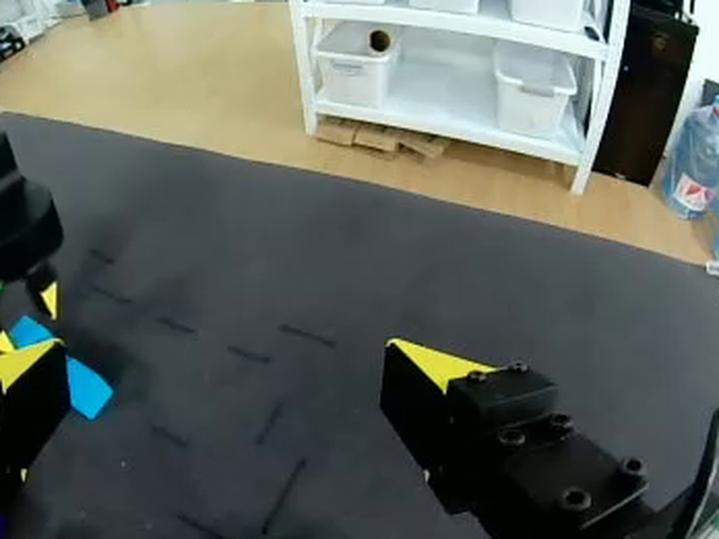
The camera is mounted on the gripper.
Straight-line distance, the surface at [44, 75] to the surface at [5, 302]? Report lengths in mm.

Just about 3089mm.

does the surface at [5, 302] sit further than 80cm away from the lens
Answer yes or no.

No

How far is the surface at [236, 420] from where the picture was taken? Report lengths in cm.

It's roughly 28.6cm from the lens.

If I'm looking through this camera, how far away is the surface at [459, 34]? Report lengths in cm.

I'd say 166.6cm.

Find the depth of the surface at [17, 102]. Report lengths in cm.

Looks like 207.0cm.

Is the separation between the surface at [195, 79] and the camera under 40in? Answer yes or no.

No

